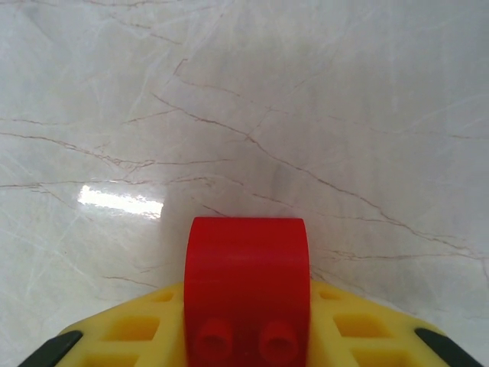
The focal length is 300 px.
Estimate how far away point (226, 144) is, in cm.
8.2
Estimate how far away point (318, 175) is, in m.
0.083
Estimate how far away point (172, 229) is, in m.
0.091
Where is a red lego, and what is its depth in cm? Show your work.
Location: (247, 303)
Opposite edges: (184, 292), (309, 292)
Size in pixels = 309 - 184 = 125 px
Actual size ≈ 3.0 cm
Distance = focal length · actual size / size in pixels = 300 · 3.0 / 125 = 7.2 cm
